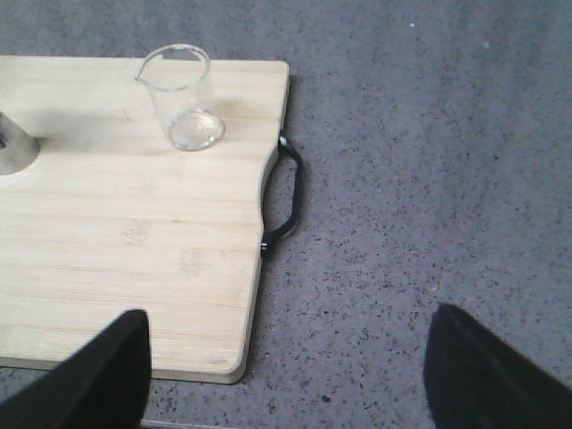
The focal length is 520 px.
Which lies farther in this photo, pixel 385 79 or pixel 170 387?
pixel 385 79

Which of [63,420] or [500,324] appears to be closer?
[63,420]

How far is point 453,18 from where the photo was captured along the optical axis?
1.653 ft

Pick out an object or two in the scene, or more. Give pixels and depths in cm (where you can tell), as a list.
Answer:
- beaker (184, 98)
- black handle (286, 193): 38.3 cm

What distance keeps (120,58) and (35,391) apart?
44.0 cm

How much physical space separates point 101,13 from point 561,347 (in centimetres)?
52.4

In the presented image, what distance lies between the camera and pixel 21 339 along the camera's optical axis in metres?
0.309

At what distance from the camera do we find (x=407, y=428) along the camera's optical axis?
0.911 feet

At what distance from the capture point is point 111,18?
546mm

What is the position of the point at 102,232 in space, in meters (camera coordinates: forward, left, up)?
(0.352, 0.123, -0.012)

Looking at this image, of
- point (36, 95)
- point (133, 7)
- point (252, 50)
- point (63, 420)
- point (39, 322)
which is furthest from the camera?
point (133, 7)

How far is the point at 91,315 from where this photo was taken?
0.314m

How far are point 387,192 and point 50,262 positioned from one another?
0.235 m

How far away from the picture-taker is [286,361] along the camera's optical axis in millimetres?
304

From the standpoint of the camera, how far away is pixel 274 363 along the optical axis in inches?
11.98

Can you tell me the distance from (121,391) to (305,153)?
12.70 inches

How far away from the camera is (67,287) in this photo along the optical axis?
1.076 ft

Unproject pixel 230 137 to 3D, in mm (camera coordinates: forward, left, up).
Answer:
(399, 43, 60)
